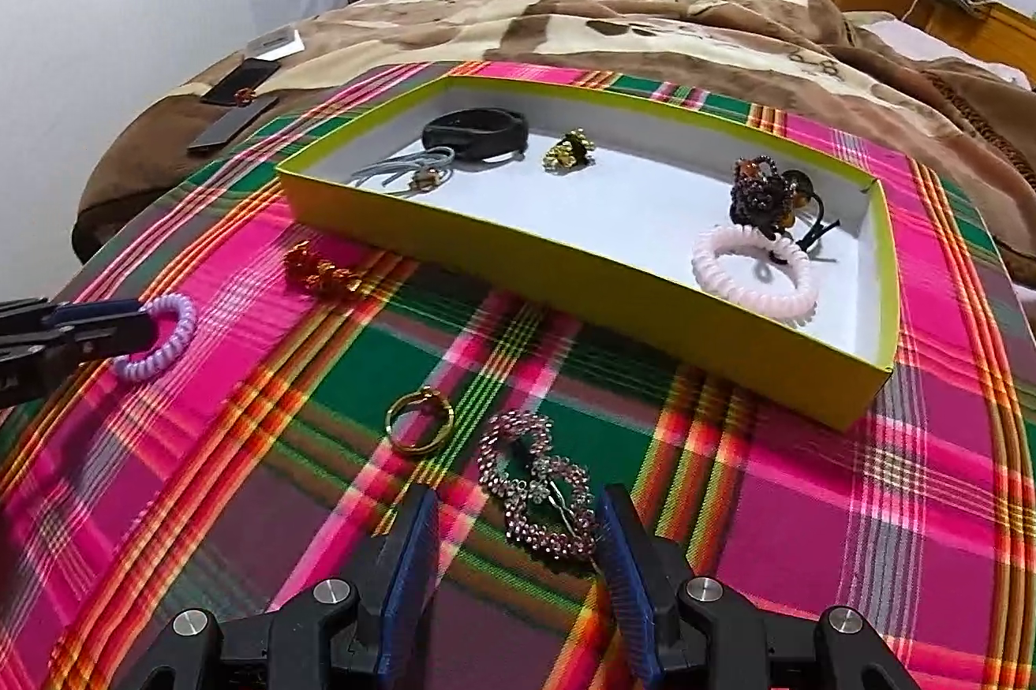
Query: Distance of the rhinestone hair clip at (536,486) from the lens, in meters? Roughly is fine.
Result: 0.14m.
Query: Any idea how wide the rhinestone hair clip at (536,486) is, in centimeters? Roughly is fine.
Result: 3cm.
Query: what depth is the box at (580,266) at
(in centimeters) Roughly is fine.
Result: 15cm.
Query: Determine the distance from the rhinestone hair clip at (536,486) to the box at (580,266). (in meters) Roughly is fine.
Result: 0.07m.
